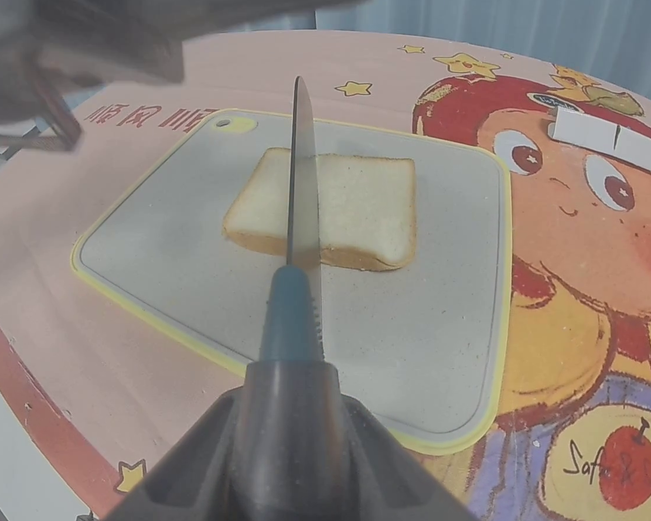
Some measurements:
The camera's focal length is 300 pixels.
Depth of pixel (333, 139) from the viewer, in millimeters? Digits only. 223
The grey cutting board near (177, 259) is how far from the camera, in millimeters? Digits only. 165
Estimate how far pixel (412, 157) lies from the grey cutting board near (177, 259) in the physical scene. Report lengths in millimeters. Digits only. 170
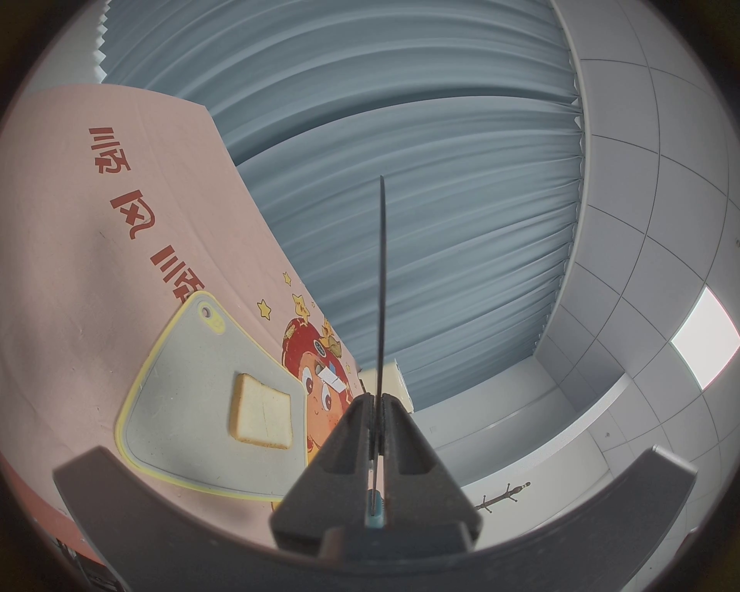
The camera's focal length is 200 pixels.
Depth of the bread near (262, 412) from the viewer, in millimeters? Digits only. 206
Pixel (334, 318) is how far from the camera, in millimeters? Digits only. 1347
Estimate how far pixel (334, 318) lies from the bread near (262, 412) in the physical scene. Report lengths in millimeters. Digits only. 1146
